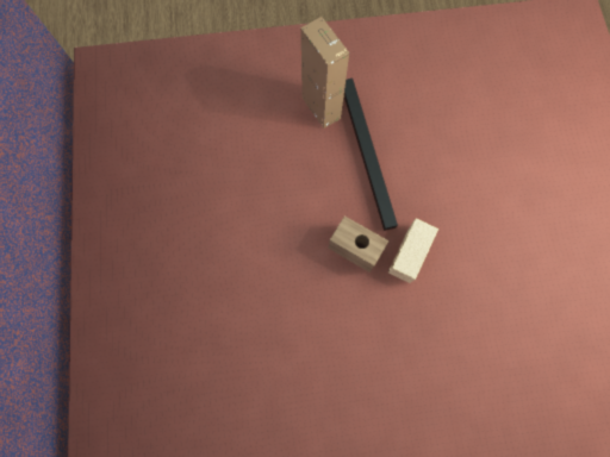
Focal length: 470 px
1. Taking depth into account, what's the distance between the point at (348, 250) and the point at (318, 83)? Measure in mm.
269 millimeters
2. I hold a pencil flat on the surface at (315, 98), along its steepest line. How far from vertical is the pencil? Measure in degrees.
0 deg
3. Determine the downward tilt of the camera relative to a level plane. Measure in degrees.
75 deg
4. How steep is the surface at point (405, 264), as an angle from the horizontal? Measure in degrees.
1 deg
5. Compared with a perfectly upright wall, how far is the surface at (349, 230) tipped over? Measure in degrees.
89 deg
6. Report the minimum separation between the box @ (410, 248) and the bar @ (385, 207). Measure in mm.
20 millimeters
